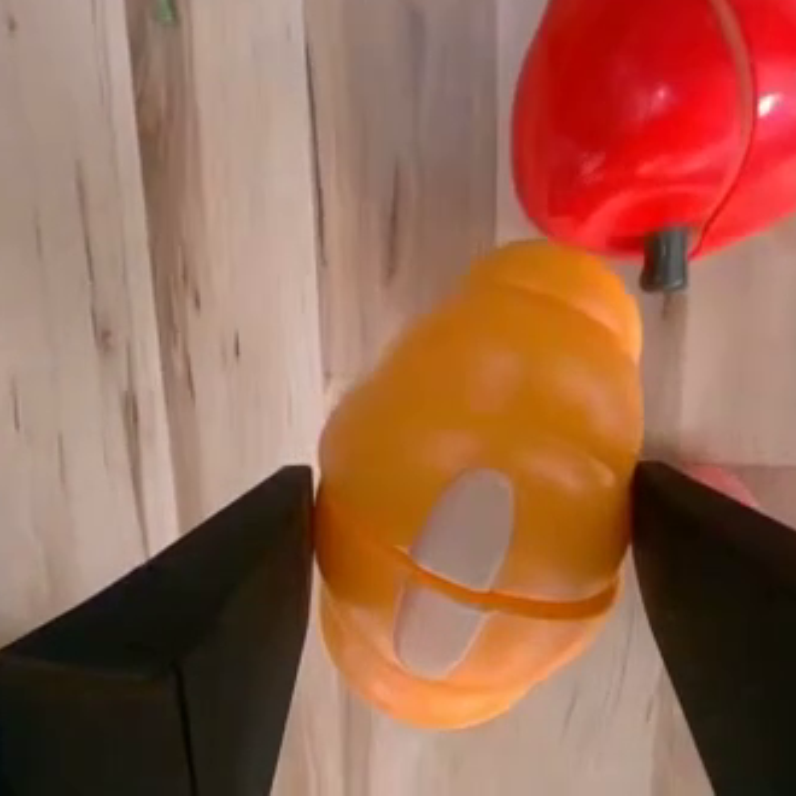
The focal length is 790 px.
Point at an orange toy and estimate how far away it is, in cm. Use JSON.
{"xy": [481, 437], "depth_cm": 9.0}
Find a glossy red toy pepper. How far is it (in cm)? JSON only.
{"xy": [686, 88], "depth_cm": 12.2}
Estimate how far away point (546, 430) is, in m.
0.090
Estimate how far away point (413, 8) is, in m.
0.173
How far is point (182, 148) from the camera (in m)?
0.191
